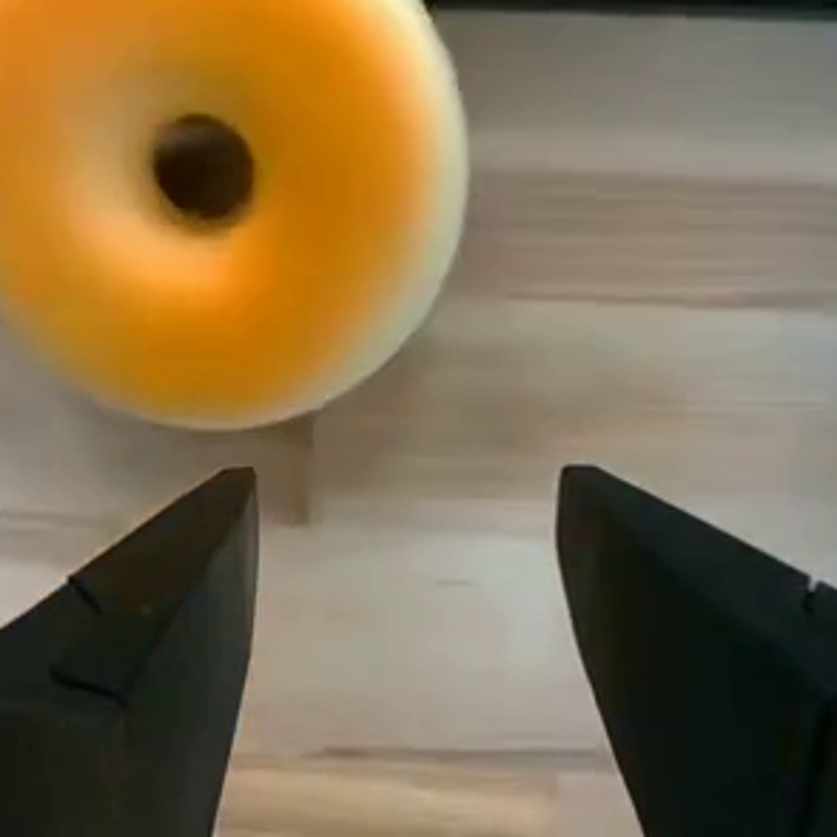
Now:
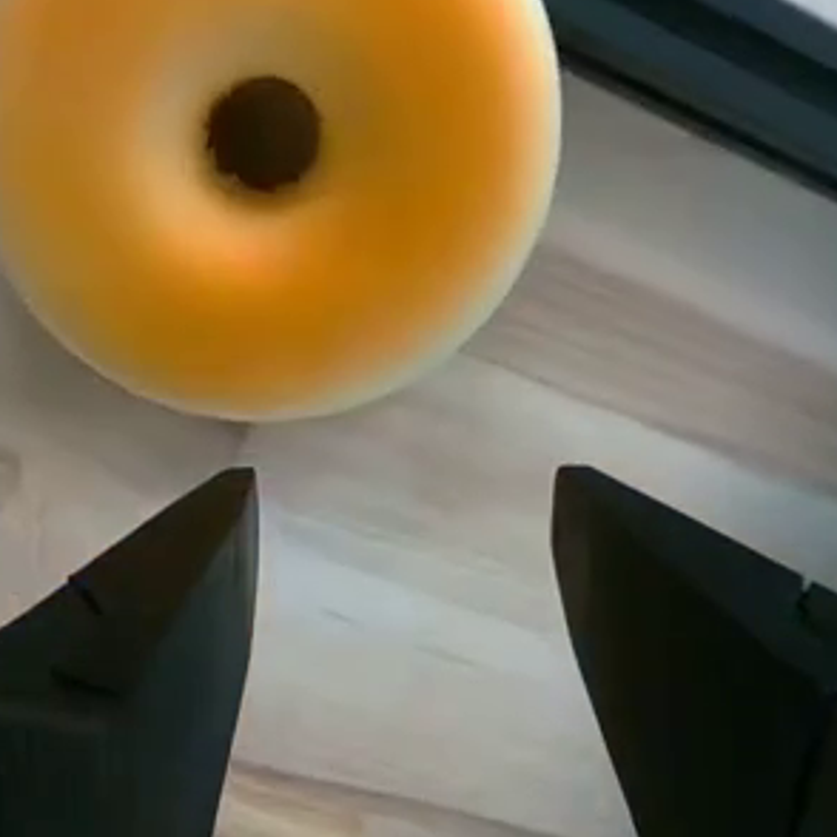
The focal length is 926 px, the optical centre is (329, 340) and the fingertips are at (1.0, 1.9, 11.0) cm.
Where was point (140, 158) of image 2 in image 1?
[98, 224]
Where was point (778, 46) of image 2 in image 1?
out of view
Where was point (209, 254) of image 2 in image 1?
[184, 287]
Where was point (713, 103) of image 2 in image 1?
out of view
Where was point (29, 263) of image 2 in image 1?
[46, 342]
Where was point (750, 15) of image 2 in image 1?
out of view
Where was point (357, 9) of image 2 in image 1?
[218, 33]
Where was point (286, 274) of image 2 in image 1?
[250, 283]
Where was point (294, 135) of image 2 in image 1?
[233, 157]
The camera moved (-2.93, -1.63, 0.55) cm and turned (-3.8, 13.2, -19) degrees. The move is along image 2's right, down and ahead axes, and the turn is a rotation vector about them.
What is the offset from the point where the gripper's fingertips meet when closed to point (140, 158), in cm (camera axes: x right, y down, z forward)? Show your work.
In image 1: (98, 224)
Lens distortion: small
With the camera's turn undone = (98, 224) rotated by (3.8, -13.2, 19) degrees = (-79, 36)
Disparity in x = -79 − 140 = -219 px
Pixels from centre = -79 − 329 = -408 px
Depth = (focal length × move right − pixels from centre × move ahead) ÷ disparity = (926 × (-2.93) − (-408) × 0.55) ÷ (-219) = (-2713.18 − (-224.4)) ÷ (-219) = -2488.78 ÷ (-219) = 11.4 cm
Right of the camera = (x − centre x) × depth ÷ focal length = (140 − 329) × 11.4 ÷ 926 = -2.3 cm
Down from the camera = (y − centre y) × depth ÷ focal length = (158 − 340) × 11.4 ÷ 926 = -2.2 cm
Offset = (right, down, depth) − fingertips = (-2.3, -2.2, 11.4) − (1.0, 1.9, 11.0) = (-3.3, -4.1, 0.4) cm
Between the fingers? no
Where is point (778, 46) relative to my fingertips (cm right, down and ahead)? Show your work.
In image 1: out of view, so can't triangulate
Estimated depth ≈ 14.2 cm
Right of the camera = (x − centre x) × depth ÷ focal length = (778 − 329) × 14.2 ÷ 926 = 6.9 cm
Down from the camera = (y − centre y) × depth ÷ focal length = (46 − 340) × 14.2 ÷ 926 = -4.5 cm
Offset = (right, down, depth) − fingertips = (6.9, -4.5, 14.2) − (1.0, 1.9, 11.0) = (5.9, -6.4, 3.2) cm
Between the fingers? no
